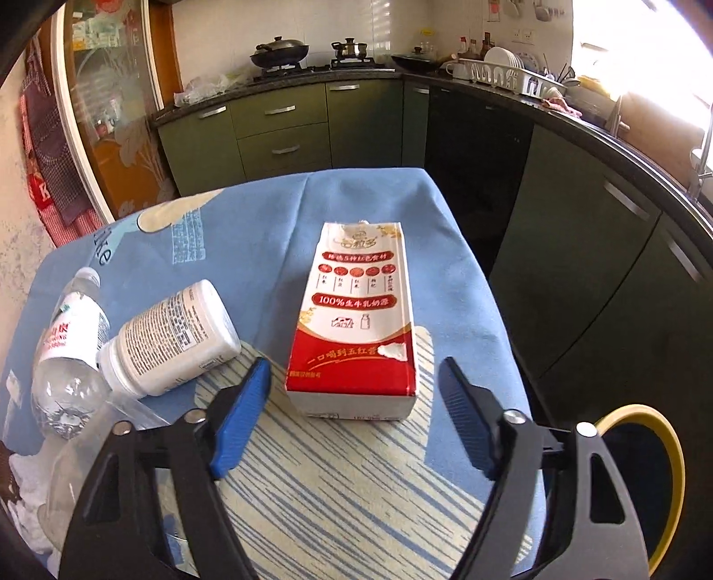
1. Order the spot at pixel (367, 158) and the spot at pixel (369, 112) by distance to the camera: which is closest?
The spot at pixel (369, 112)
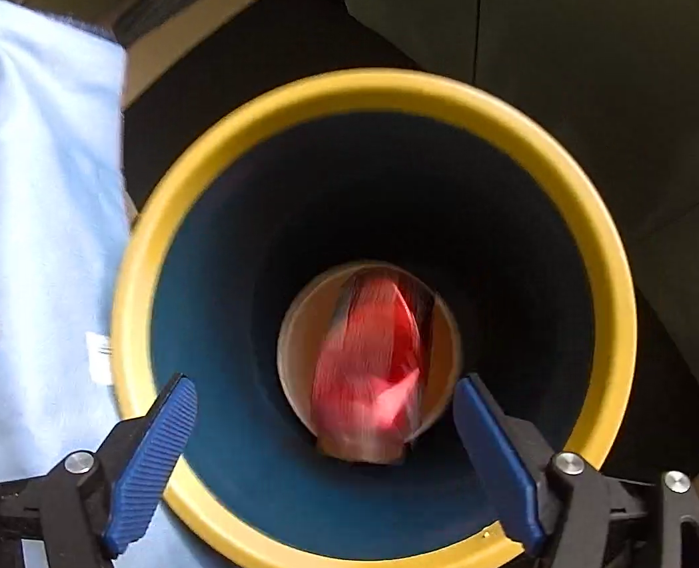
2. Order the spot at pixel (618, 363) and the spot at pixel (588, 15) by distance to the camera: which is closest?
The spot at pixel (618, 363)
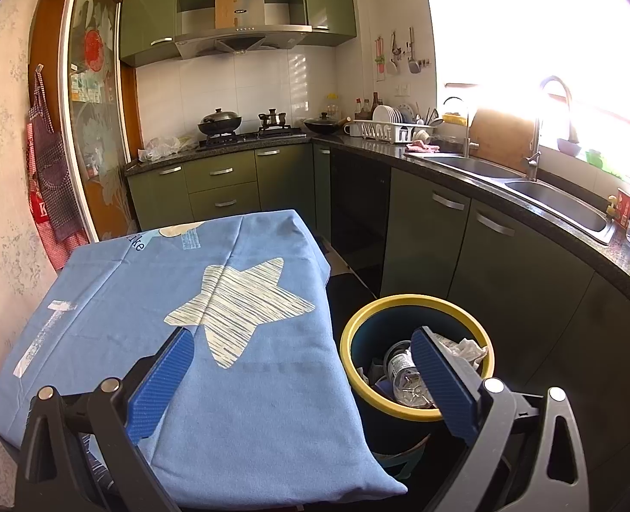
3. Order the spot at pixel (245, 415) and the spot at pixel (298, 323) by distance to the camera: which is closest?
The spot at pixel (245, 415)
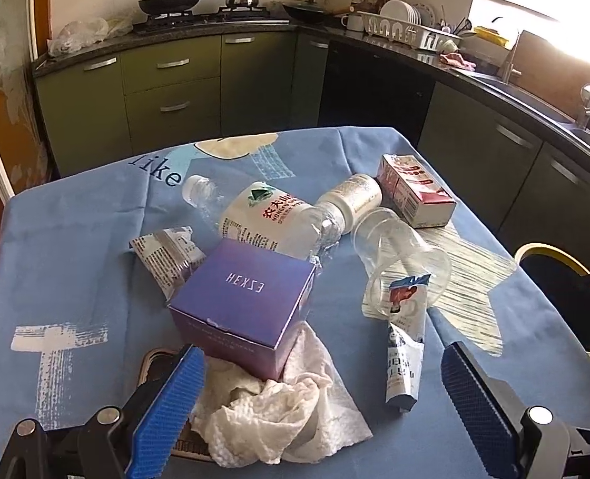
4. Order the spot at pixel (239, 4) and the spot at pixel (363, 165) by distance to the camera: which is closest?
The spot at pixel (363, 165)
